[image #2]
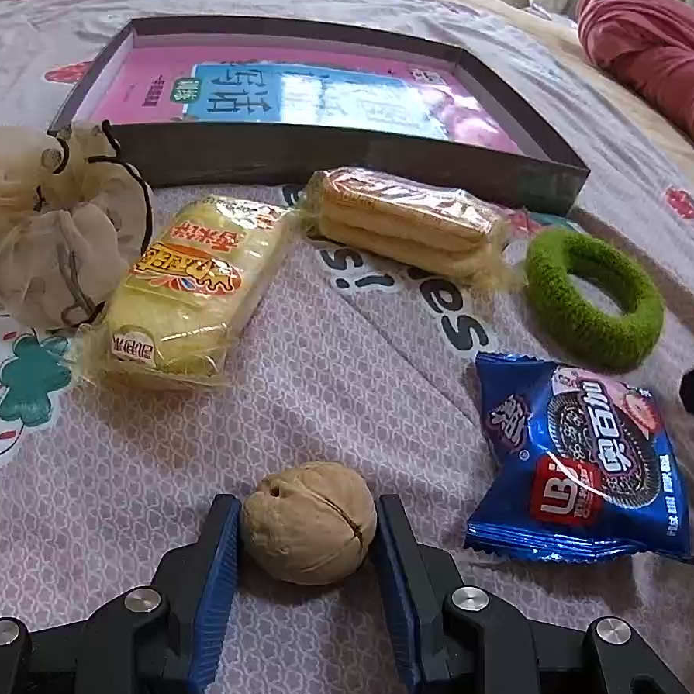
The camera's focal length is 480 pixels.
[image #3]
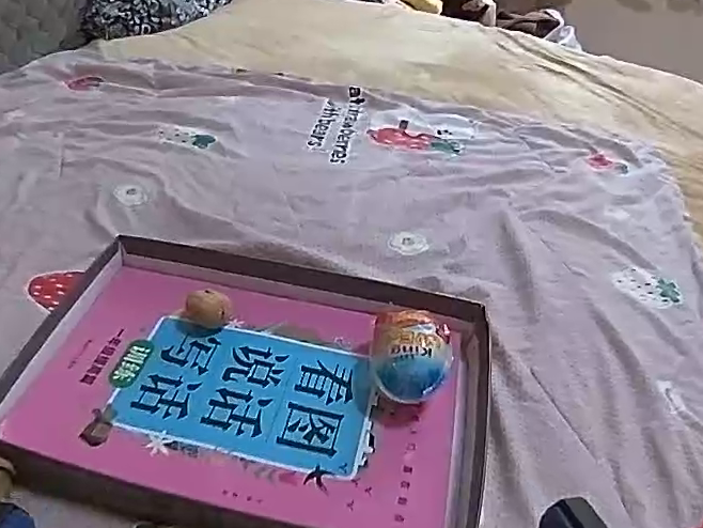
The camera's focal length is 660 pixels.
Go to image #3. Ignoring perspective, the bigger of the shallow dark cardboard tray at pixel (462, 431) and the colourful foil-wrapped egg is the shallow dark cardboard tray.
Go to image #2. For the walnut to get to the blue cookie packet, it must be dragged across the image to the right.
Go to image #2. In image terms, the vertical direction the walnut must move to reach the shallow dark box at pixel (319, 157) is up.
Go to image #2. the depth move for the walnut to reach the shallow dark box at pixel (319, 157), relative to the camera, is farther
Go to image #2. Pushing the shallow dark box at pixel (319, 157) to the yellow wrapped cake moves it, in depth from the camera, closer
